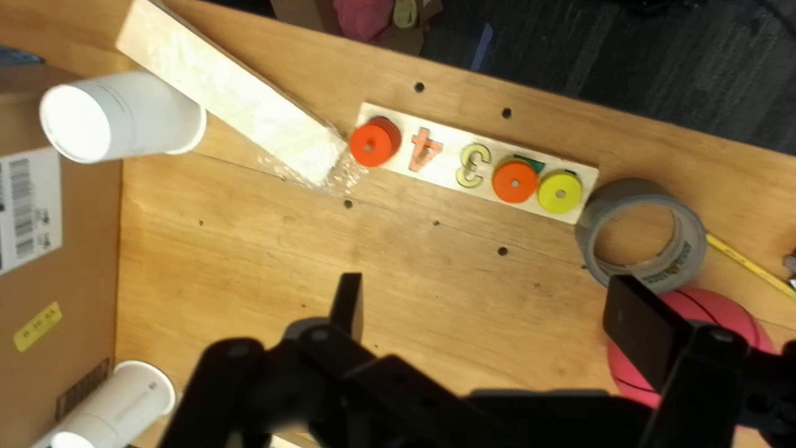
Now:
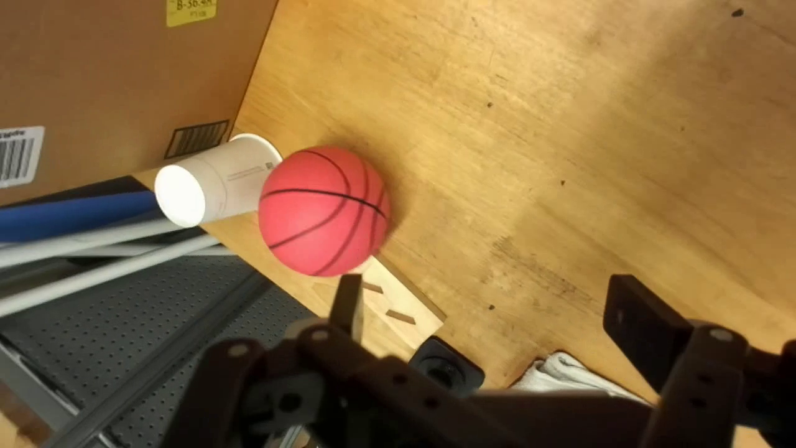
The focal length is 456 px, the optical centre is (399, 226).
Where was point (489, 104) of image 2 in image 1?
[303, 305]
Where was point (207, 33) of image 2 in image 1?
[59, 329]
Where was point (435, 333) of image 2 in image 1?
out of view
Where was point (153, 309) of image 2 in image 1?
out of view
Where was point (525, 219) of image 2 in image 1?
hidden
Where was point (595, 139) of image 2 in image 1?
[385, 313]
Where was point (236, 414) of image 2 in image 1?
on the gripper
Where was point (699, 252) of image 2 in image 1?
[484, 371]
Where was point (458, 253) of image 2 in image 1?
hidden
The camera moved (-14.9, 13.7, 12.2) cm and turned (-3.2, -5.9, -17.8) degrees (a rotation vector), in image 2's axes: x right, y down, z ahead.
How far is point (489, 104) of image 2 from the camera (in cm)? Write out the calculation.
Match in image 1: (303, 305)
Lens distortion: small
Corrected for the turn = (303, 305) rotated by (3.2, 5.9, 17.8) degrees = (336, 253)
Parallax in x = 336 - 489 = -153 px
Pixels from centre = 336 - 399 = -63 px
Depth = (focal length * move right - pixels from centre * move ahead) / parallax = (456 * (-14.9) - (-63) * 12.2) / (-153) = (-6794.4 - (-768.6)) / (-153) = -6025.8 / (-153) = 39.4 cm
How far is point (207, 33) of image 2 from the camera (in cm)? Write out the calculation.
Match in image 1: (59, 329)
Lens distortion: small
Corrected for the turn = (59, 329) rotated by (3.2, 5.9, 17.8) degrees = (118, 203)
Parallax in y = 203 - 33 = 170 px
Pixels from centre = 203 - 226 = -23 px
Depth = (focal length * move down - pixels from centre * move ahead) / parallax = (456 * 13.7 - (-23) * 12.2) / 170 = (6247.2 - (-280.6)) / 170 = 6527.8 / 170 = 38.4 cm
